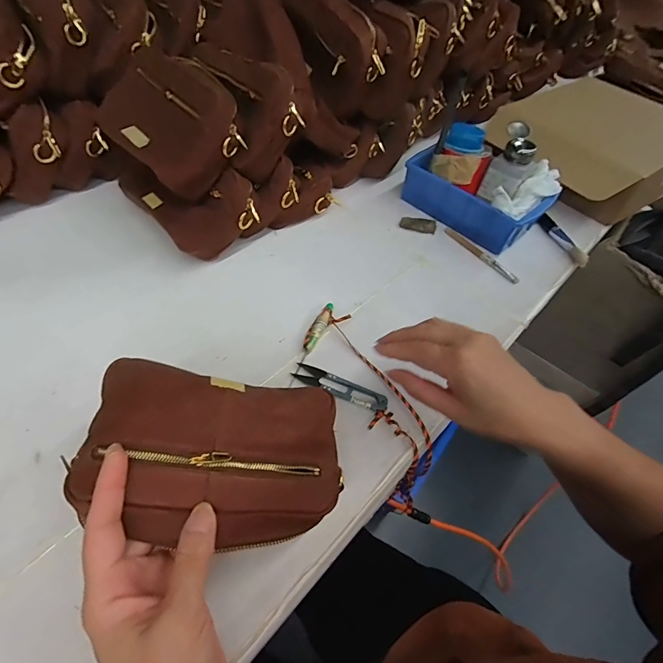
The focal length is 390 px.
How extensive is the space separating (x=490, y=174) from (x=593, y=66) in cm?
84.5

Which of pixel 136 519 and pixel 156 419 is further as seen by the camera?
pixel 156 419

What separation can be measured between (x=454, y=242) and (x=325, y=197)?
198 millimetres

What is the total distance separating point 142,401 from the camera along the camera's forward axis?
0.271 meters

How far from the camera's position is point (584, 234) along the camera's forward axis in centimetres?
60.3

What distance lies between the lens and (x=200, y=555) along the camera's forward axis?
0.225 m

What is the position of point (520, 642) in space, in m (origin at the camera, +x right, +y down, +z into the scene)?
(0.184, 0.303, 0.378)

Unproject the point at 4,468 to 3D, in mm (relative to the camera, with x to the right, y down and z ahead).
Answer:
(-272, 114, 322)

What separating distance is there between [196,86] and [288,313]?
273 millimetres

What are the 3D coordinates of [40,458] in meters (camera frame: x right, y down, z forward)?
(-0.249, 0.109, 0.332)

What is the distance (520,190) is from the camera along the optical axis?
55.0 centimetres

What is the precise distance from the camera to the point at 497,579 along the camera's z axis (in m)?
0.878

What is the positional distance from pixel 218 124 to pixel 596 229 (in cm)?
57.1

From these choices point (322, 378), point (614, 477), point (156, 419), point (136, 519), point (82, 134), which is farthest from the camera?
point (82, 134)

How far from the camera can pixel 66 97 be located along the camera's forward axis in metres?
0.490

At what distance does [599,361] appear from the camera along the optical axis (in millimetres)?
853

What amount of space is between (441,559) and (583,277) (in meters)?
0.700

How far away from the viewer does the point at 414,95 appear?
58.0 centimetres

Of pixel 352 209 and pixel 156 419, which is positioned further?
pixel 352 209

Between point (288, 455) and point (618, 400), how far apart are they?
914mm

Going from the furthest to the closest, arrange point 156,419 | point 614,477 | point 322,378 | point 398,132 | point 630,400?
point 630,400 > point 398,132 > point 322,378 > point 614,477 > point 156,419

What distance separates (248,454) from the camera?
27.9cm

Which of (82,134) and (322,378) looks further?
(82,134)
